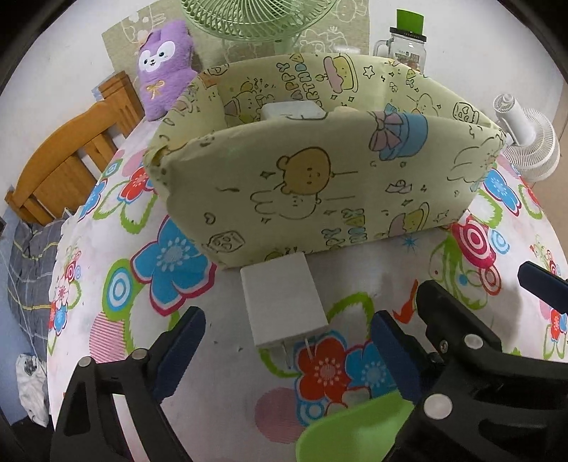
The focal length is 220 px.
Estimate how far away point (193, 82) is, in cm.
11.9
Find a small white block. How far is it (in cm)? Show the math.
Location: (284, 308)
Edge pixels: (247, 310), (316, 290)
Span in pixels = sqrt((316 - 247)**2 + (310 - 290)**2) = 72 px
Actual span ~ 3.8 cm
Distance = focal length * actual span / span in pixels = 220 * 3.8 / 72 = 11.6 cm
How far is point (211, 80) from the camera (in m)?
0.140
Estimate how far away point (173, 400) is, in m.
0.105
